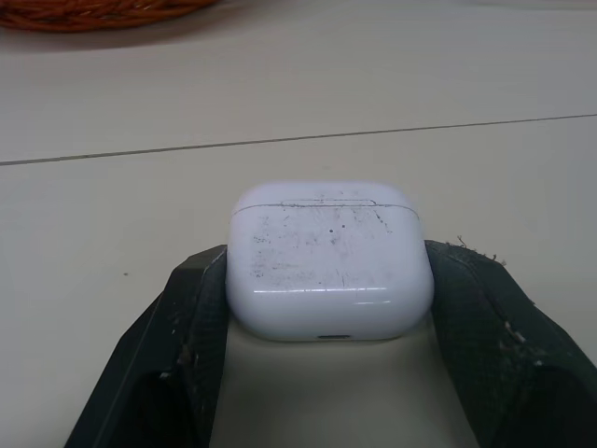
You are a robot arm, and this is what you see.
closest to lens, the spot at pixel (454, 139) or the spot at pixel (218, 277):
The spot at pixel (218, 277).
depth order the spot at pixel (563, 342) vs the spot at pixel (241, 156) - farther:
The spot at pixel (241, 156).
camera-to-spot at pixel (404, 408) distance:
3.1 inches.
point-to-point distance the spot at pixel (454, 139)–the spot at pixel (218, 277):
4.5 inches.
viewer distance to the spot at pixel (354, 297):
3.3 inches.
